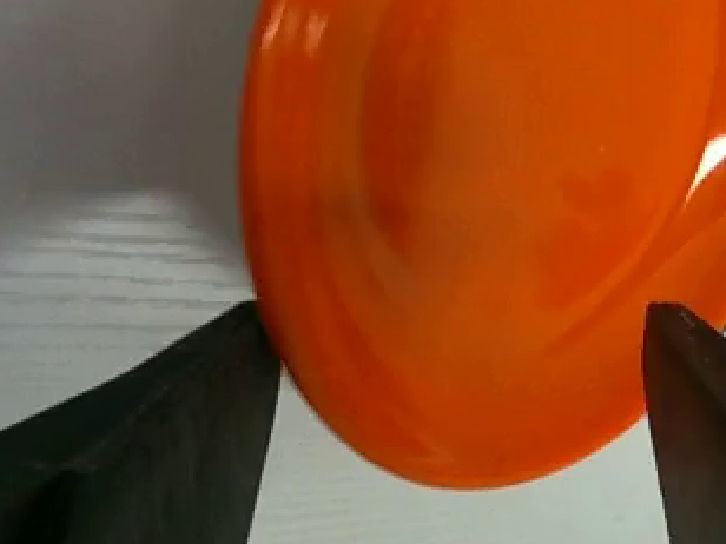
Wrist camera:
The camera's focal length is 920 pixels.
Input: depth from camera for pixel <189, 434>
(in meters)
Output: 0.110
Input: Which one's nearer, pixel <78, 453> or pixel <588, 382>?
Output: pixel <78, 453>
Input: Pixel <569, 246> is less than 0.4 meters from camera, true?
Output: yes
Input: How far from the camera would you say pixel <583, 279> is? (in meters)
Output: 0.198
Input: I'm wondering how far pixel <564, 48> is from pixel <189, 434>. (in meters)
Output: 0.110
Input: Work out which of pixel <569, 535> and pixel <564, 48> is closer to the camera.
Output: pixel <564, 48>
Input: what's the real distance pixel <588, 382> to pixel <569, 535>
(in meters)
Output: 0.098
